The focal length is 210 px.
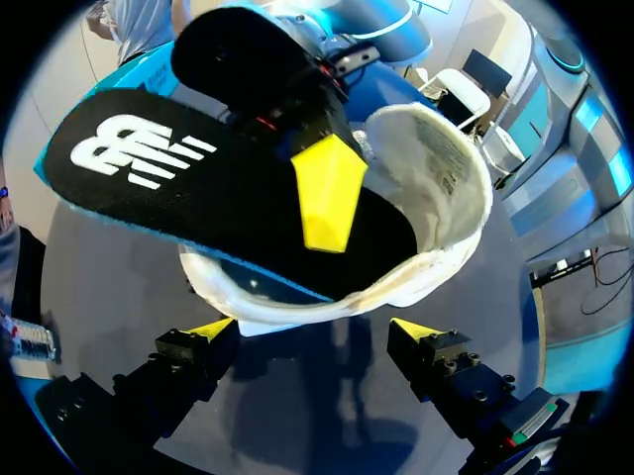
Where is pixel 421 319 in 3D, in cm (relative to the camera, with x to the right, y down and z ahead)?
(11.1, 8.1, 18.9)

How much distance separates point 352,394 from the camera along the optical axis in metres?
0.156

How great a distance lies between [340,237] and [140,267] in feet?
0.783

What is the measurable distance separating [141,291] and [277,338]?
16.4 centimetres

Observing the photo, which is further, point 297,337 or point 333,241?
point 297,337

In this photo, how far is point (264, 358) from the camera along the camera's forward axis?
164 millimetres

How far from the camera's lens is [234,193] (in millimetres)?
66

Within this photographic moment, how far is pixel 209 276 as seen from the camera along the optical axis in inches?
3.34

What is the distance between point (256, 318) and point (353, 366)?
120 mm

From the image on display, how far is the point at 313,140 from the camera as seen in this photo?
0.075m

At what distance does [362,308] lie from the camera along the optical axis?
103 mm

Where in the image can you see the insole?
(178,168)

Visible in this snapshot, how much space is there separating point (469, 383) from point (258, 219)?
9.3 cm

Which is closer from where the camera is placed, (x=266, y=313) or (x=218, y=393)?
(x=266, y=313)

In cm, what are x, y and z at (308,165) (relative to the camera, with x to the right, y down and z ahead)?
(-0.2, -2.8, 7.3)

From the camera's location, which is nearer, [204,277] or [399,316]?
[204,277]

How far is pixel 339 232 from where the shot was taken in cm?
7.4

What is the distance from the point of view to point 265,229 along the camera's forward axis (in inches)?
2.88
